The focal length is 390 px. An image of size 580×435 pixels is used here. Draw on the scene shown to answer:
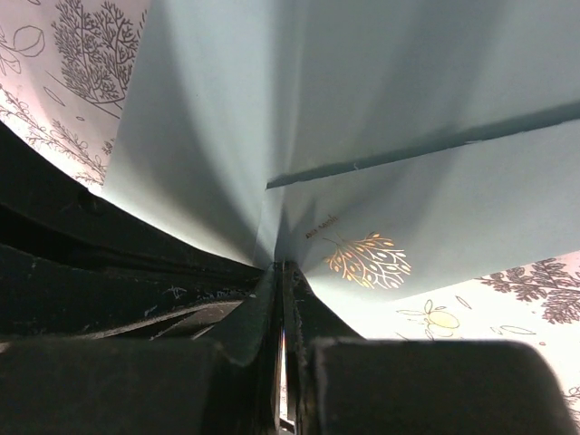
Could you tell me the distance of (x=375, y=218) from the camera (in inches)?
4.48

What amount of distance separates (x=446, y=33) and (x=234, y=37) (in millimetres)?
48

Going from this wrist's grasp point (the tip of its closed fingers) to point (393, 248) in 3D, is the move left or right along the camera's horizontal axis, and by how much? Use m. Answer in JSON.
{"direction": "right", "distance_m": 0.034}

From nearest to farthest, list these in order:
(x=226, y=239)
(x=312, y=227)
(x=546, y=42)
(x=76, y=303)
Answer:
(x=546, y=42) → (x=76, y=303) → (x=312, y=227) → (x=226, y=239)

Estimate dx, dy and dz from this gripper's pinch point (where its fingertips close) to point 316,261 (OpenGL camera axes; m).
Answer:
(0.012, 0.004, 0.007)

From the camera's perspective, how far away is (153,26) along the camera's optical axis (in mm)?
98

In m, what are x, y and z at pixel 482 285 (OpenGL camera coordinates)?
(0.056, -0.020, -0.113)

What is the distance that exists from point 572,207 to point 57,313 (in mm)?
114

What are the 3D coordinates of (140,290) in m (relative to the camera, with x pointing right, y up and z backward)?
(-0.041, -0.020, -0.107)

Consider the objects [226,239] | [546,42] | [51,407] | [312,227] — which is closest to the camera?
[51,407]

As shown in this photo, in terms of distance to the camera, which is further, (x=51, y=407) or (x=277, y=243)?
(x=277, y=243)

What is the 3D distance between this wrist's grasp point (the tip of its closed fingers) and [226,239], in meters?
0.026

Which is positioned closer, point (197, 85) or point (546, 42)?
point (546, 42)

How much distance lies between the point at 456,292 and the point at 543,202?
4.3 centimetres

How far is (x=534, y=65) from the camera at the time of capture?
0.071m

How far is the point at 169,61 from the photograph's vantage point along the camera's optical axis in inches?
4.15

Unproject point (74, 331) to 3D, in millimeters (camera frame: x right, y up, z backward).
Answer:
(-48, -25, -86)

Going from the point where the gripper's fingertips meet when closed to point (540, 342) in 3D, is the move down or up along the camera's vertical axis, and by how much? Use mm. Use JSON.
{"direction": "down", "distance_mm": 18}

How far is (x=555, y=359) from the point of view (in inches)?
4.83

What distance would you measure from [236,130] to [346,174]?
35 mm

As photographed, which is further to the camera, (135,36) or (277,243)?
(277,243)

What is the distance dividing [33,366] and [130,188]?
13.8 cm

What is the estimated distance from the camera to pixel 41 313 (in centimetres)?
8.0

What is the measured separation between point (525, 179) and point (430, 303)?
0.193ft

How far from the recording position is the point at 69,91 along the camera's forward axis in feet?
0.440

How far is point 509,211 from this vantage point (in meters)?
0.092

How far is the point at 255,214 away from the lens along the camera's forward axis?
0.453 ft
